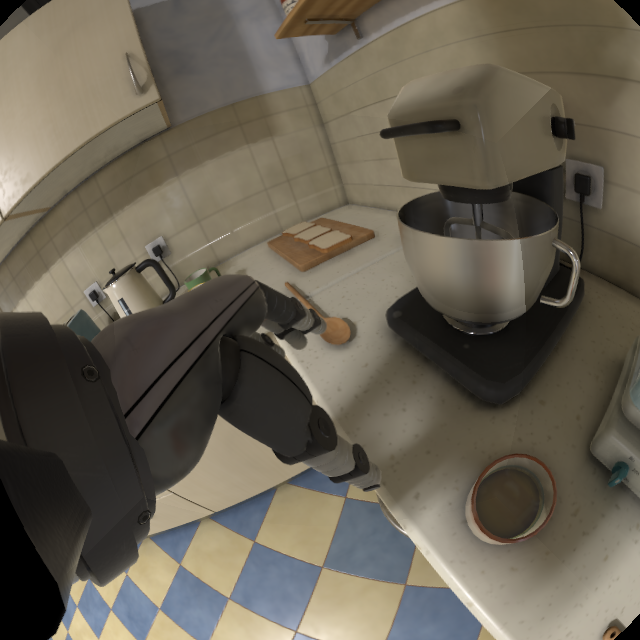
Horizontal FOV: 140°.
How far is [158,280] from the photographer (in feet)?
3.043

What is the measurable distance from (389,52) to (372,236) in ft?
1.887

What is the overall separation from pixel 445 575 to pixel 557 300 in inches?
11.73

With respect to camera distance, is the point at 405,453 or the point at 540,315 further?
the point at 540,315

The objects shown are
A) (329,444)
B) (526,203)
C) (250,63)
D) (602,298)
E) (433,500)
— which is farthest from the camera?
(250,63)

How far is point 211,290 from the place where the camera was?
0.292ft

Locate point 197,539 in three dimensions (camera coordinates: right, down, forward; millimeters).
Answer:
(-620, 1110, 890)

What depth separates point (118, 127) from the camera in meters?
0.432

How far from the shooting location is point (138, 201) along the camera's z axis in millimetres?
756

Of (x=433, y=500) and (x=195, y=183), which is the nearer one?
(x=433, y=500)

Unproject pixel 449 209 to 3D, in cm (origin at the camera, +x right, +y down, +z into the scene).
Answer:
(19.8, -16.9, 34.2)

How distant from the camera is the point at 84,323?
65.2cm

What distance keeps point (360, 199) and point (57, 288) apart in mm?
1383

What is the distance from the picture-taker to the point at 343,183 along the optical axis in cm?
108.0

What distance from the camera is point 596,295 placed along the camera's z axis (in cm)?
29.1

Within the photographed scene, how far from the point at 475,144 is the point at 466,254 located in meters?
0.097

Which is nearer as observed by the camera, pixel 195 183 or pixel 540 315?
pixel 540 315

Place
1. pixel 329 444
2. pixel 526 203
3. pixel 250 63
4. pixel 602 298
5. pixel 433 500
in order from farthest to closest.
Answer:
pixel 250 63 > pixel 602 298 > pixel 526 203 > pixel 433 500 > pixel 329 444

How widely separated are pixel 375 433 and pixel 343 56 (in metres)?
1.063

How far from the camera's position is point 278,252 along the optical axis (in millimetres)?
836

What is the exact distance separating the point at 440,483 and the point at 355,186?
1.090 meters

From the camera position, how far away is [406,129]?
0.165 m

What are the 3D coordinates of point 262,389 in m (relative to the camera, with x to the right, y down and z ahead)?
(-0.017, 0.021, 0.075)
